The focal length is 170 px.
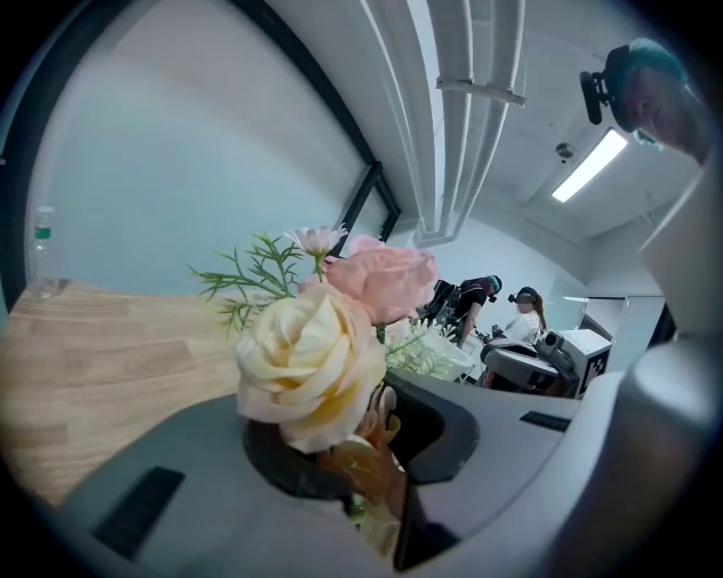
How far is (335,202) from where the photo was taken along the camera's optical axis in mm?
1191

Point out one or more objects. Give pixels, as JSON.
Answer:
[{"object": "pink rose", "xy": [383, 279]}]

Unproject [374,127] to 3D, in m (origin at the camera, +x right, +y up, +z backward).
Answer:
(0.081, 1.000, -0.826)

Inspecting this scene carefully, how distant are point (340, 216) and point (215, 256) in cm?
95.3

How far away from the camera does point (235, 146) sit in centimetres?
49.1

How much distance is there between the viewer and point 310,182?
91.9cm

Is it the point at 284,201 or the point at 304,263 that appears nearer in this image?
the point at 284,201

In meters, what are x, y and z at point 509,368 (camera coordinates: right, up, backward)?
(0.164, -0.089, -0.147)

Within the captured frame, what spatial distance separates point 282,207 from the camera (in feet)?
2.827

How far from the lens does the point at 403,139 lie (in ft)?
2.803

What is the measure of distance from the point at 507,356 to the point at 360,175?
4.911 feet

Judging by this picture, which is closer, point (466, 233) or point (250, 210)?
point (250, 210)

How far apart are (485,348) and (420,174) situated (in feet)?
5.844

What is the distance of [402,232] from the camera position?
82.83 inches

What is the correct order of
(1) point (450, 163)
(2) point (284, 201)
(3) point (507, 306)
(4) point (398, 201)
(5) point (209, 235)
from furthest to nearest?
(3) point (507, 306)
(4) point (398, 201)
(1) point (450, 163)
(2) point (284, 201)
(5) point (209, 235)

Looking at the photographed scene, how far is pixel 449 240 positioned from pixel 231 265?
121.52 inches

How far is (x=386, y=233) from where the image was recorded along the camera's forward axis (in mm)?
2133

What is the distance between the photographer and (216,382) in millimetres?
217
